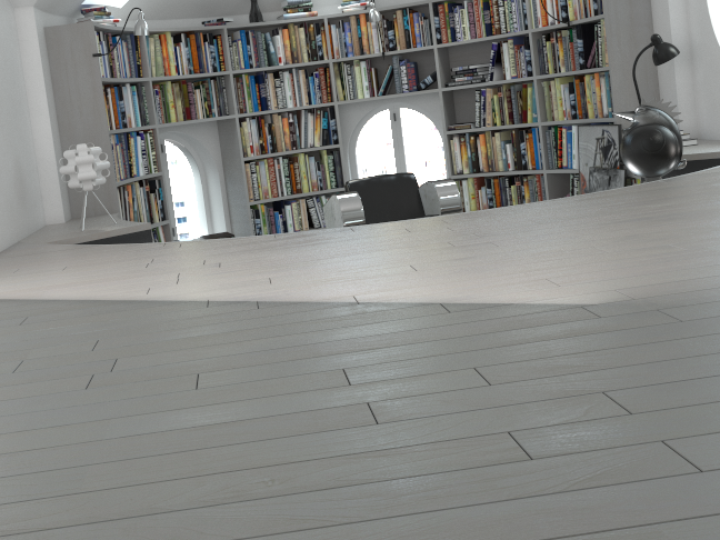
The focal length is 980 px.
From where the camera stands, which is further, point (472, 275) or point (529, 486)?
point (472, 275)

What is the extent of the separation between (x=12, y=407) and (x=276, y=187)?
6.62 meters

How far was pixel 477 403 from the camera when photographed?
183 cm

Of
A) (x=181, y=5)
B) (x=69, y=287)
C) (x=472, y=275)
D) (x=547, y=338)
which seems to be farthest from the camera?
(x=181, y=5)

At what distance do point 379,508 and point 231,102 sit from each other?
728 centimetres

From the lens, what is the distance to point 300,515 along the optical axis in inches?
56.0

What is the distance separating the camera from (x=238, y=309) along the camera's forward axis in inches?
116

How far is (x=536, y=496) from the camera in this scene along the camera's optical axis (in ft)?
4.63

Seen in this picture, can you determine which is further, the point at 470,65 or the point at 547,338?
the point at 470,65

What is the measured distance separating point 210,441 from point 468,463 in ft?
1.60

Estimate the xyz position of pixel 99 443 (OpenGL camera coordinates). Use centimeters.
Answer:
(-48, -32, -183)

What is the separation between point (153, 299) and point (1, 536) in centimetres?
184

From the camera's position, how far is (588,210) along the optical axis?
416 cm

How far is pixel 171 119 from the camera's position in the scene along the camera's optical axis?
7.99 meters

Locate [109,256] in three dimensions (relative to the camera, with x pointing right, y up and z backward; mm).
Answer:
(-1169, 63, -4531)

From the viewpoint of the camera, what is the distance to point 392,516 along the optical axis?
4.56 ft

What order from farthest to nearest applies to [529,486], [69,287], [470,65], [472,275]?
[470,65], [69,287], [472,275], [529,486]

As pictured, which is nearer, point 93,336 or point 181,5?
point 93,336

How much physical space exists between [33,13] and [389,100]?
12.0 ft

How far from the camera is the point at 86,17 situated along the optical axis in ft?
23.4

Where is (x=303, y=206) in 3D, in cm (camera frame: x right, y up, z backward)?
(-50, 57, -880)

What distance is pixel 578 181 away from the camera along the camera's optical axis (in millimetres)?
7918

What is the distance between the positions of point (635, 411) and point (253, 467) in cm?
64
